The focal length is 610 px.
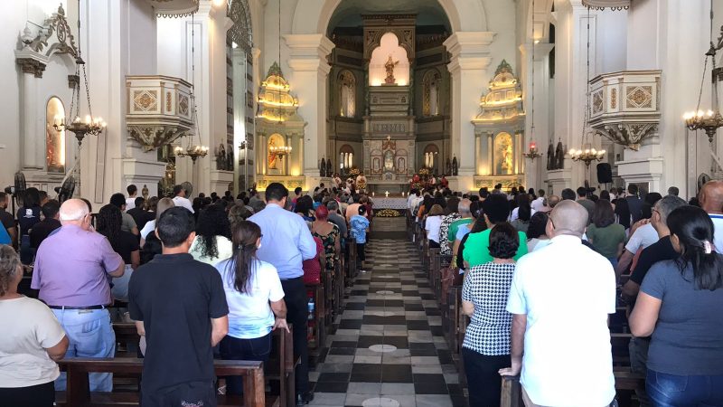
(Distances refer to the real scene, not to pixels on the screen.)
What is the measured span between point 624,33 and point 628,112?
5.57 m

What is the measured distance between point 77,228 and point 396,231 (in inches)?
655

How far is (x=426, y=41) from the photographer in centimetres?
3322

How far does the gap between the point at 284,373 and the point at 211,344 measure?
162 centimetres

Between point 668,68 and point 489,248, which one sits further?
point 668,68

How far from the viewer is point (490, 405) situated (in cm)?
379

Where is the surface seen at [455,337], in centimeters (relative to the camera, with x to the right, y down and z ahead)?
(99, 140, 634)

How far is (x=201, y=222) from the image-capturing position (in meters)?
4.26

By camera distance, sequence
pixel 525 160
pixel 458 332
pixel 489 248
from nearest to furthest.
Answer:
1. pixel 489 248
2. pixel 458 332
3. pixel 525 160

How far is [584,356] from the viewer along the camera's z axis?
2781 millimetres

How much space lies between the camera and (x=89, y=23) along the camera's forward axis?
11.1 meters

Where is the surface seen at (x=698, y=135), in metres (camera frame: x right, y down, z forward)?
(6.26, -1.27, 11.28)

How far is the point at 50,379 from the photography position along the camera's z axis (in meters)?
3.04

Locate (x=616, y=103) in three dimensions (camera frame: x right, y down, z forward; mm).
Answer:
(4705, -1841, 11180)

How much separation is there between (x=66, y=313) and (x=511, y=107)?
73.1 feet

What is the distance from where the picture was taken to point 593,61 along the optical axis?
51.4 feet

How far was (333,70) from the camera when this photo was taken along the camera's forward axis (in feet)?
106

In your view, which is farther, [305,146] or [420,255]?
[305,146]

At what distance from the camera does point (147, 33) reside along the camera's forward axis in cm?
1245

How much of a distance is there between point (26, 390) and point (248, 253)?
1.41m

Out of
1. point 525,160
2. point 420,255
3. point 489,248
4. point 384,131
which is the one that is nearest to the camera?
point 489,248

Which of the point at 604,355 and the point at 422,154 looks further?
the point at 422,154

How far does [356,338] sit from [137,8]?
330 inches
